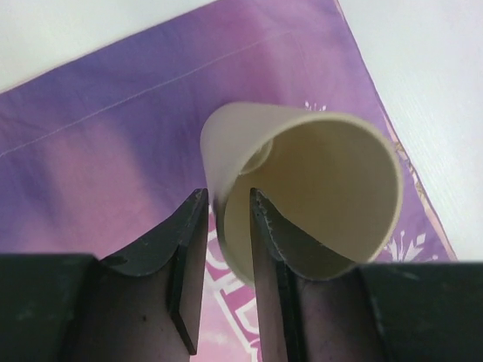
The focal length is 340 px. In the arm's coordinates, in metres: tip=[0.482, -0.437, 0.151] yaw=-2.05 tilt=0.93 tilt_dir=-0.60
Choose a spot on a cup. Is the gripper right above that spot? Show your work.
Cup: at (324, 166)
Where the gripper would land: (228, 197)
Gap right in the picture ≈ 0.057 m
Gap up in the picture ≈ 0.014 m
Picture right, in the arm's axes = (cos(yaw), sin(yaw)) = (cos(-2.05), sin(-2.05)) = (-0.461, -0.887)
Picture up, in the arm's axes = (-sin(yaw), cos(yaw)) = (0.887, -0.461)
Move = gap right × picture right + gap up × picture up = 0.057 × (-0.461, -0.887) + 0.014 × (0.887, -0.461) = (-0.014, -0.057) m
Goal = tip + move = (0.482, -0.437) + (-0.014, -0.057) = (0.468, -0.494) m
Length of the move = √((-0.014)² + (-0.057)²) = 0.059 m
Lined up (within 0.02 m)? 0.059 ≥ 0.02, so no
